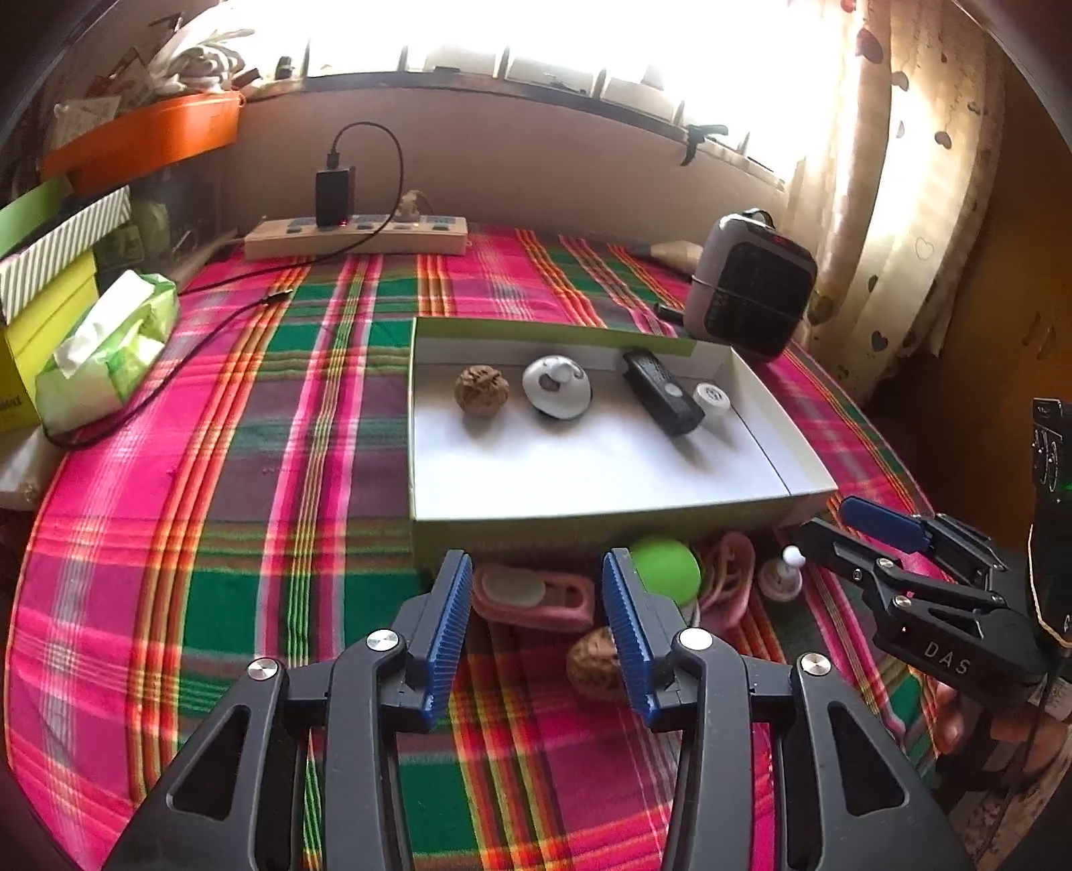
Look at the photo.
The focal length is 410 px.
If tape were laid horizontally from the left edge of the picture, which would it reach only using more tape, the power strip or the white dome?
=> the white dome
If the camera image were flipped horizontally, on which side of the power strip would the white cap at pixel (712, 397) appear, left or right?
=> left
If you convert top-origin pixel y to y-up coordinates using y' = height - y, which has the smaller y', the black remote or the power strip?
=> the black remote
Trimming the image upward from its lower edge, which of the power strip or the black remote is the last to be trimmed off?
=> the power strip
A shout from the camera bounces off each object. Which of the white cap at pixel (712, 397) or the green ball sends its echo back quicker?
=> the green ball
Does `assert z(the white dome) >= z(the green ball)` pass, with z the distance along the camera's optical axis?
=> yes
